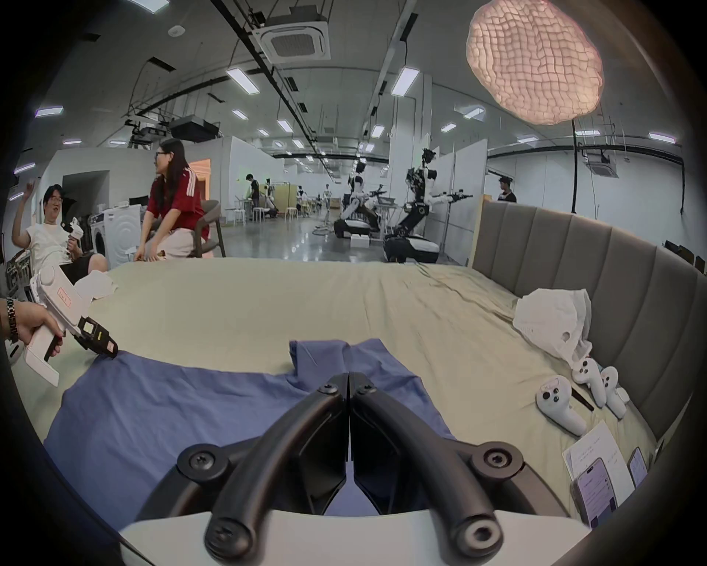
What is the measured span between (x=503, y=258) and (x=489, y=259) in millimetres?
94

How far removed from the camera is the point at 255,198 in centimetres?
581.4

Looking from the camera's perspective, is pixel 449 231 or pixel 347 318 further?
pixel 449 231

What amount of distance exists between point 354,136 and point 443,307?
25.157 feet

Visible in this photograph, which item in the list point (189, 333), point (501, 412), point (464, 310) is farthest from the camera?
point (464, 310)

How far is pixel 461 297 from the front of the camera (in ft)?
2.007

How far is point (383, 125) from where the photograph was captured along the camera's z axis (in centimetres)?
532.0

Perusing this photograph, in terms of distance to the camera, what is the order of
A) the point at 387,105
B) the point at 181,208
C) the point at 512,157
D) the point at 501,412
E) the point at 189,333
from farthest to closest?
the point at 512,157 → the point at 387,105 → the point at 181,208 → the point at 189,333 → the point at 501,412

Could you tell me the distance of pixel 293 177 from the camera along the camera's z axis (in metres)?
6.325

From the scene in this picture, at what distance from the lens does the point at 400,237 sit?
2.433 meters

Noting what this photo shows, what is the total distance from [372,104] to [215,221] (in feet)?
21.191

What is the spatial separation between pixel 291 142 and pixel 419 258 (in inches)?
265.54

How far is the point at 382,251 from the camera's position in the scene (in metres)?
3.187

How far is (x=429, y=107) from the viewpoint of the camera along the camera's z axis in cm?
426.4

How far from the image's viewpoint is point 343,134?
6154 mm

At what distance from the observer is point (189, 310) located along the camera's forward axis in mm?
415

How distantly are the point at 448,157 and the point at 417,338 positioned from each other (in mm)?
3630

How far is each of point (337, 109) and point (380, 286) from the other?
752.9cm

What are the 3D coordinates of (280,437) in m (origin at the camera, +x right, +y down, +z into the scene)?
(-0.025, 0.052, 0.055)

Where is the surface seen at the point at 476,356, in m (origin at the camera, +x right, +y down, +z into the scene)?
(0.244, 0.145, 0.355)

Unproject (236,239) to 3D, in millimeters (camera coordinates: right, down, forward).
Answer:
(-2405, -904, 3787)

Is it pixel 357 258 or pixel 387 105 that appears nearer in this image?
pixel 357 258

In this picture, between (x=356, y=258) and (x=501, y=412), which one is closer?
(x=501, y=412)
